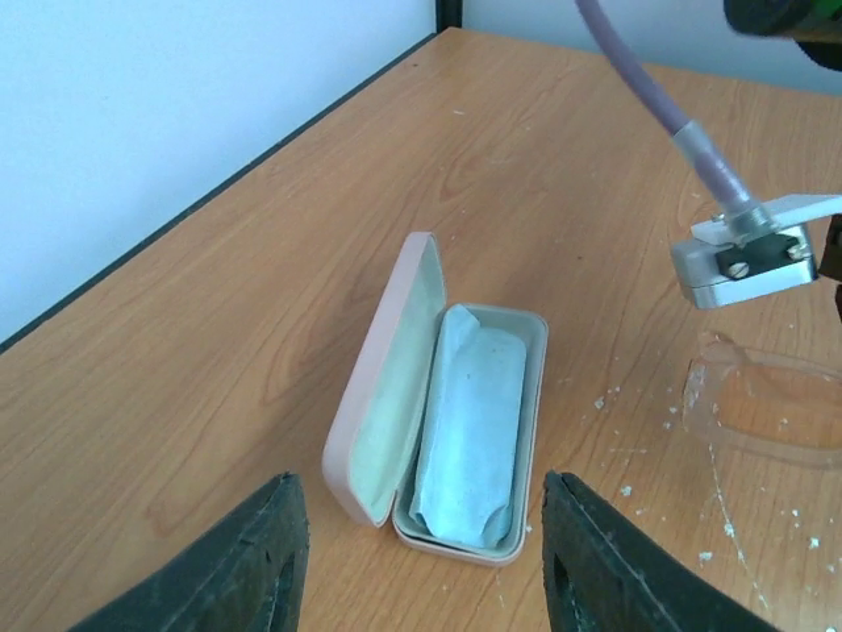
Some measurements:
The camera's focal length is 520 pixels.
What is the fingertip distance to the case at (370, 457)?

6 inches.

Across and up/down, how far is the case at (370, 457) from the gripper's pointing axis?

1 inch left; 3 inches down.

